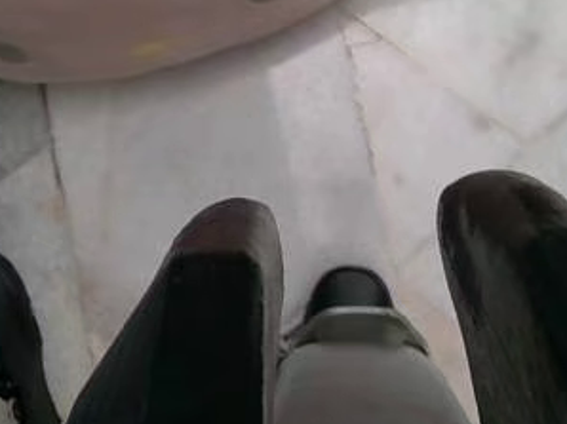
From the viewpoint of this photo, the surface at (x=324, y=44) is 63.7 cm away.
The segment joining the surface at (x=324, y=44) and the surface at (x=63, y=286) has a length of 30.1 cm.
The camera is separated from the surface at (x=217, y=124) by 64.2 cm.
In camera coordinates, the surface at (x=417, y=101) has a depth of 63.2 cm.
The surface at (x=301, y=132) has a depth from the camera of 63.9 cm.
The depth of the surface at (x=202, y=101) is 64.2 cm.
